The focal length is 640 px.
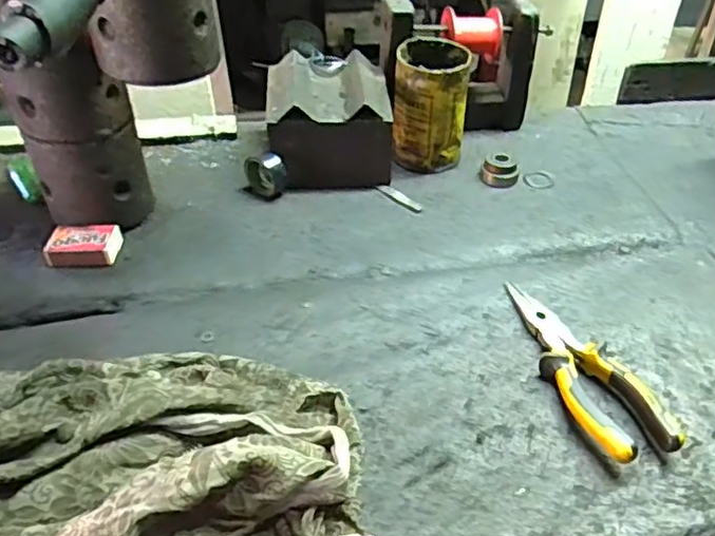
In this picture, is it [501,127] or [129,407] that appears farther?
[501,127]

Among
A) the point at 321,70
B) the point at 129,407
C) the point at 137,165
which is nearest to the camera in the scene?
the point at 129,407

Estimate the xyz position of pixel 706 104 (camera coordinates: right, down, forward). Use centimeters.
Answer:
(46.6, -21.5, 83.1)

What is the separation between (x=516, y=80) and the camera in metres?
0.724

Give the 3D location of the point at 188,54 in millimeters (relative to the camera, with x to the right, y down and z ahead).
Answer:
(-120, -152, 494)

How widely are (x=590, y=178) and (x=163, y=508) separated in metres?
0.552

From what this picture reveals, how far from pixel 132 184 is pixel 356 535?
386 millimetres

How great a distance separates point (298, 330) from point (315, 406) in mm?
81

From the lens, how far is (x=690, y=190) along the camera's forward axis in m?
0.679

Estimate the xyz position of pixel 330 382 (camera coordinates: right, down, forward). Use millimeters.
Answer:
(-19, 86, 471)

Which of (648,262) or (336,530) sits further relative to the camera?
(648,262)

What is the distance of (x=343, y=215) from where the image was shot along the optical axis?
0.635m

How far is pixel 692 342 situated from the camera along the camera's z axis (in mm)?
489

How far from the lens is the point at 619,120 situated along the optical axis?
80.7cm

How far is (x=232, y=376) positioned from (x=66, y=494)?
0.130 m

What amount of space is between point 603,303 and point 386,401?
218mm

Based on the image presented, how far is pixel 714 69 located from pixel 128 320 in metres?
0.779

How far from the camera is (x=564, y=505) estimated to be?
0.383 m

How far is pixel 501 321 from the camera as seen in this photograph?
51.9 centimetres

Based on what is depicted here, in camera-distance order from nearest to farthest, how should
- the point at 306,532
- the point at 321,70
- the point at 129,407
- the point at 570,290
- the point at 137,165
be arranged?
the point at 306,532 → the point at 129,407 → the point at 570,290 → the point at 137,165 → the point at 321,70

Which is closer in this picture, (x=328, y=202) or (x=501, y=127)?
(x=328, y=202)

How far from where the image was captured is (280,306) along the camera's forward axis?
537mm

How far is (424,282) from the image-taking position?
21.96 inches
